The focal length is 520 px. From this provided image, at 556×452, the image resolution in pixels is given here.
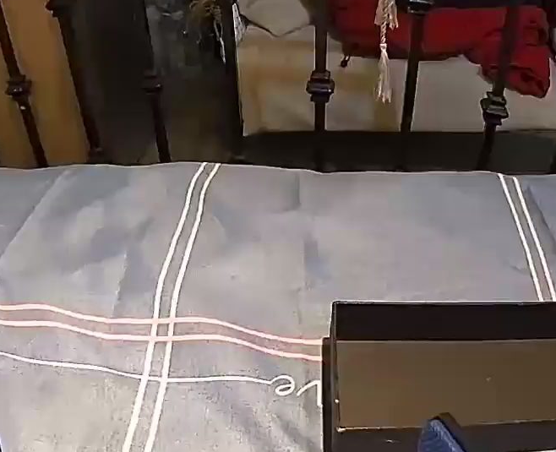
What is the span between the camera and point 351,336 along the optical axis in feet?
1.178

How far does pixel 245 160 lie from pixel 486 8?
726 millimetres

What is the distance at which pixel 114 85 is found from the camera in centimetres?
120.7

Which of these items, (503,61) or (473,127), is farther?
(473,127)

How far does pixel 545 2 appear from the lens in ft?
3.589

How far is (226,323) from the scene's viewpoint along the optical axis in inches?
14.38

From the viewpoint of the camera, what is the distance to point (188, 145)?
1476 millimetres

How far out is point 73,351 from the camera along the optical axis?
0.342 metres

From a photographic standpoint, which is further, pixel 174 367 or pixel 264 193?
pixel 264 193

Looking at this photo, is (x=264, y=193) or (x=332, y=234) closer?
(x=332, y=234)

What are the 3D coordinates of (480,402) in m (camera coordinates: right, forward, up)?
(0.141, 0.320, -0.116)

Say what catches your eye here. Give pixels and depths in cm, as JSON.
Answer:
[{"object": "empty black box", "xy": [466, 379], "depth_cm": 33.4}, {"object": "blue plaid bedsheet", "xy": [128, 379], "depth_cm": 32.9}]

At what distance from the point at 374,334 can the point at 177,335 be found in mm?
140

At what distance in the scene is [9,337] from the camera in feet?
1.136

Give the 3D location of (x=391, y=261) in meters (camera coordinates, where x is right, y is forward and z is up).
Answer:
(0.093, 0.416, -0.028)

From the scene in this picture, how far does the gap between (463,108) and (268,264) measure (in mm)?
844

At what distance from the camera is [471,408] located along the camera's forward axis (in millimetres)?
317

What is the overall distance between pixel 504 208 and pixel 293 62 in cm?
73.5
